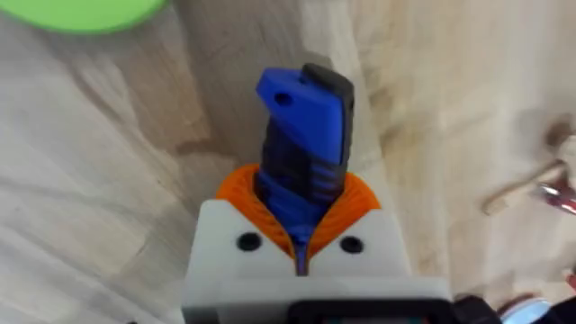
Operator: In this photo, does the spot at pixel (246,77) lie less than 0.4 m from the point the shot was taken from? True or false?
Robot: true
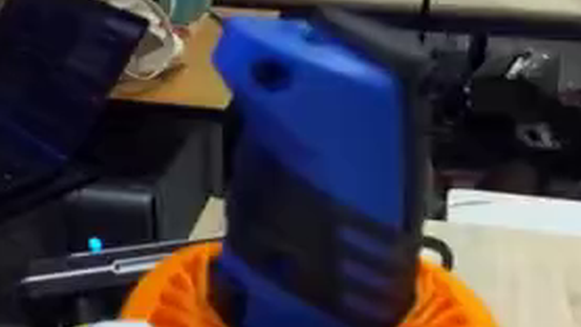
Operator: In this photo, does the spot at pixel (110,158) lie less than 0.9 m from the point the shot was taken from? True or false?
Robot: false
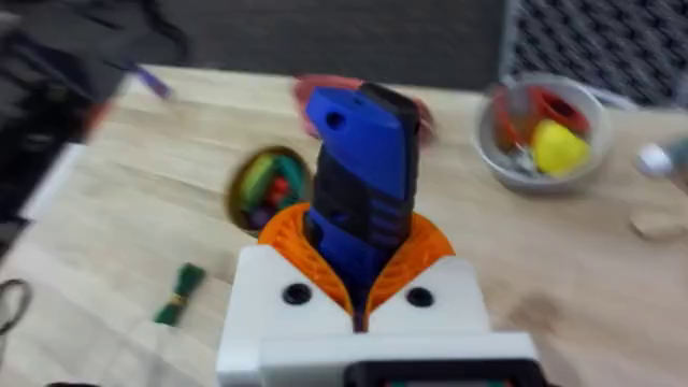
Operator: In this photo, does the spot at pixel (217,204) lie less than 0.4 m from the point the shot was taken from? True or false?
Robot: false
